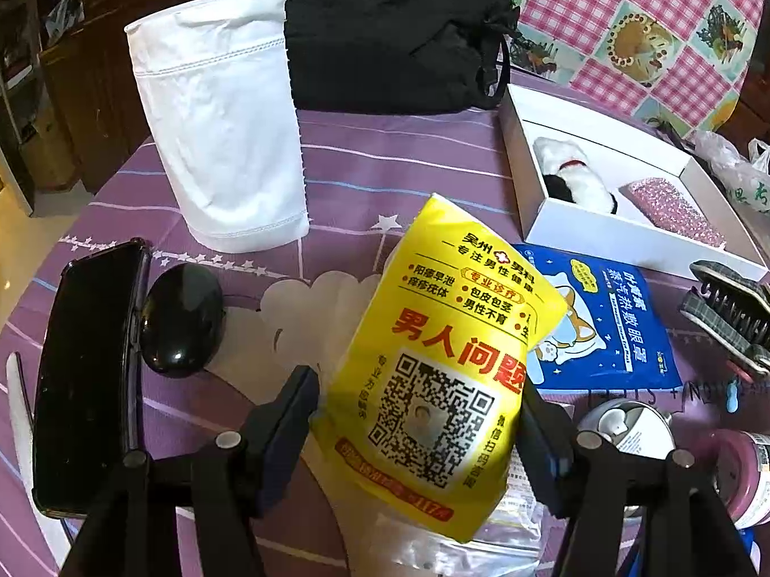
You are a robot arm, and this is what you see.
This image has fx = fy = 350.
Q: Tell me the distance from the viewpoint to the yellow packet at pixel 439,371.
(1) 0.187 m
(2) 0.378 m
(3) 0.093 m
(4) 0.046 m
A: 3
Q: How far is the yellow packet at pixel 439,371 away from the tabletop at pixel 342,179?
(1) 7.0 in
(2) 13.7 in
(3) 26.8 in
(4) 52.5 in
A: 1
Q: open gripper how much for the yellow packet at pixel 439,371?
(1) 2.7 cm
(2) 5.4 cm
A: 2
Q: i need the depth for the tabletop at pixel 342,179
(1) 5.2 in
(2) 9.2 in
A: 2
